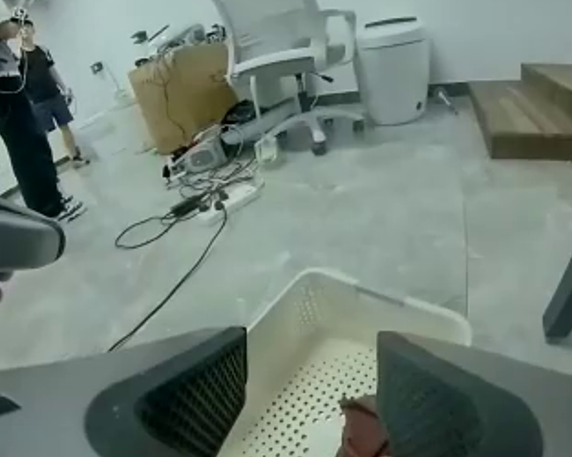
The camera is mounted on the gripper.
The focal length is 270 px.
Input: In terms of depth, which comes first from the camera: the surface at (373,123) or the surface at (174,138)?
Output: the surface at (373,123)
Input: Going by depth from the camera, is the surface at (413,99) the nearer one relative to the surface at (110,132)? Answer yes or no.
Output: yes
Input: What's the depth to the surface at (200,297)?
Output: approx. 0.65 metres
